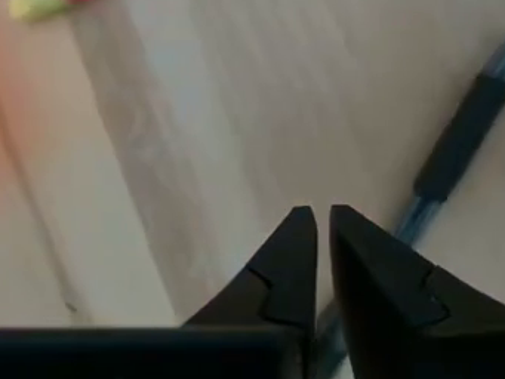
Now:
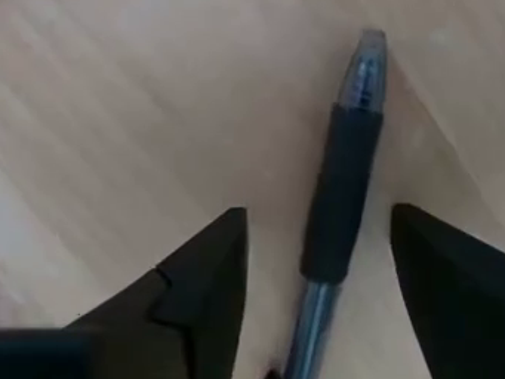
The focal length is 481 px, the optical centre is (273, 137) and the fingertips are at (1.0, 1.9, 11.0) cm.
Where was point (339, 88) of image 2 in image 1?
[485, 63]
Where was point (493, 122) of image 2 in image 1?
out of view
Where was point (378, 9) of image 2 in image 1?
out of view
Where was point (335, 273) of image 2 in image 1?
[440, 195]
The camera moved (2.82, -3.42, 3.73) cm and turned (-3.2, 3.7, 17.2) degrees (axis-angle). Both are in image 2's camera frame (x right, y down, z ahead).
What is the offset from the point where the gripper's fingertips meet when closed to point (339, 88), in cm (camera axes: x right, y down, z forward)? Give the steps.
Same point in image 1: (485, 63)
Lens distortion: small
With the camera's turn undone = (485, 63) rotated by (3.2, -3.7, -17.2) degrees = (417, -17)
Shift in y = -17 - 88 = -105 px
Pixels from centre = -17 - 137 = -154 px
Depth = (focal length · move down - pixels from centre · move ahead) / shift = (481 · (-3.42) - (-154) · 3.73) / (-105) = (-1645.02 - (-574.42)) / (-105) = -1070.6 / (-105) = 10.2 cm
Right of the camera = (x - centre x) · depth / focal length = (339 - 273) · 10.2 / 481 = 1.4 cm
Down from the camera = (y - centre y) · depth / focal length = (88 - 137) · 10.2 / 481 = -1.0 cm
From the fingertips = (right, down, depth) - fingertips = (1.4, -1.0, 10.2) - (1.0, 1.9, 11.0) = (0.4, -2.9, -0.8) cm
If I closed now, would that point be between the fingertips? no
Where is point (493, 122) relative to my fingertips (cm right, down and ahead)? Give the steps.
Same point in image 1: out of view, so can't triangulate
Estimated depth ≈ 10.1 cm
Right of the camera = (x - centre x) · depth / focal length = (493 - 273) · 10.1 / 481 = 4.6 cm
Down from the camera = (y - centre y) · depth / focal length = (122 - 137) · 10.1 / 481 = -0.3 cm
From the fingertips = (right, down, depth) - fingertips = (4.6, -0.3, 10.1) - (1.0, 1.9, 11.0) = (3.6, -2.2, -0.9) cm
If I closed now, would that point be between the fingertips? no
